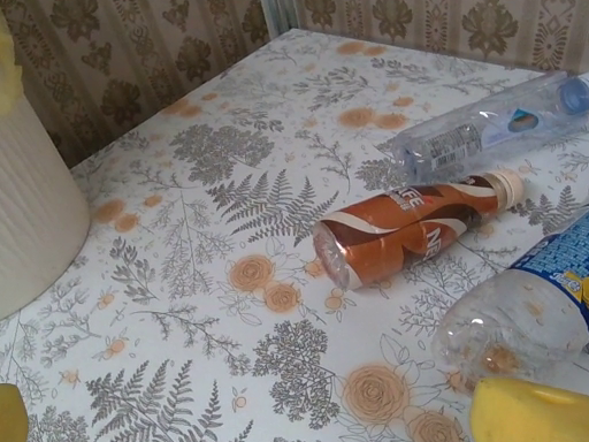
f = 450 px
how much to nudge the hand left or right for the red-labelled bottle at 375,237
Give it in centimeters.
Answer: Right: 9.2 centimeters
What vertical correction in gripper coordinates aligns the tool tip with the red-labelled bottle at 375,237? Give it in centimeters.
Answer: Down: 6.3 centimeters
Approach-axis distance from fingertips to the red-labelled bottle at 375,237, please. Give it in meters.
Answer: Approx. 0.208 meters
